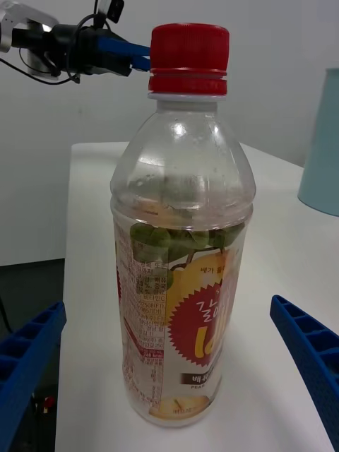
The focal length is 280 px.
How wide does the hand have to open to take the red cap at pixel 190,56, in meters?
0.030 meters
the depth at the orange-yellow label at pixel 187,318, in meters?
0.130 meters
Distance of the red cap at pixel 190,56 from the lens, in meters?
0.097 meters
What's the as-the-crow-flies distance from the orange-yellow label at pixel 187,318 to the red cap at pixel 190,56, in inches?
4.2 inches
